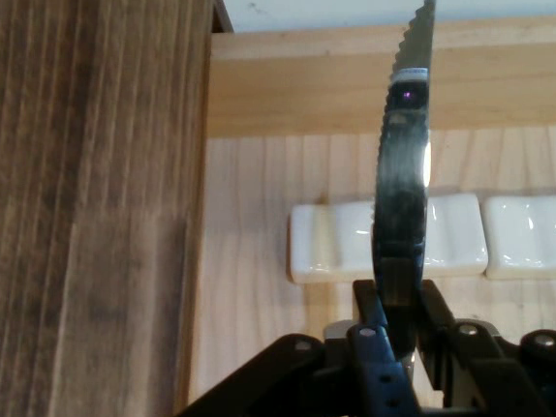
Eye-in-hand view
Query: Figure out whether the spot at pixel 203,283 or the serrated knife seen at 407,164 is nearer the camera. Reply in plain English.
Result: The serrated knife seen at 407,164, it seems.
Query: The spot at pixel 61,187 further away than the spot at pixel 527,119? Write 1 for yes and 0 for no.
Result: 0
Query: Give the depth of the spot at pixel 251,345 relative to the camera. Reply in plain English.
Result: I'd estimate 32.8 centimetres.
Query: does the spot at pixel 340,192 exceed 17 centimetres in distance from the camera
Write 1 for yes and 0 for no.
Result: 1
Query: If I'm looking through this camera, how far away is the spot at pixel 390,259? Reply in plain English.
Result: 16.4 centimetres.
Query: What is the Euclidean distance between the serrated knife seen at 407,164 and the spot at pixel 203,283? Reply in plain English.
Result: About 21.2 centimetres.
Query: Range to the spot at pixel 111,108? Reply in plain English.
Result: Its depth is about 26.0 centimetres.
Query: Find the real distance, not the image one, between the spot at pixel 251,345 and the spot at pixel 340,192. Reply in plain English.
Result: I get 10.4 centimetres.
